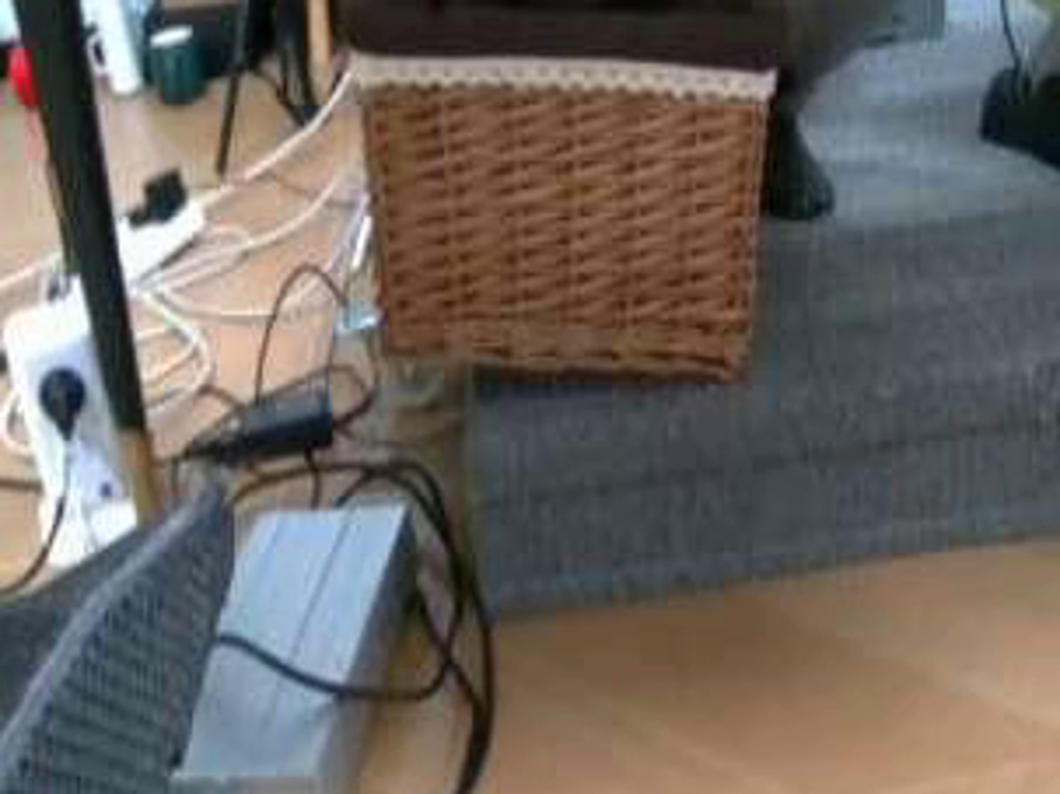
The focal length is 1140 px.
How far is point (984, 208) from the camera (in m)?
1.084
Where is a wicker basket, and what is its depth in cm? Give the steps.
Position in the image: (561, 201)
Edges: (371, 200), (755, 223)
Size in the image = sqrt((755 - 371)^2 + (223 - 200)^2) = 385 px
True size ≈ 28.6 cm
Depth = focal length * true size / size in the image = 1140 * 28.6 / 385 = 84.7 cm
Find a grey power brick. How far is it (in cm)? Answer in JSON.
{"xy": [320, 585], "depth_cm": 86.3}
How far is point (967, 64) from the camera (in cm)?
139.1
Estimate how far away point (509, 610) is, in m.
0.895
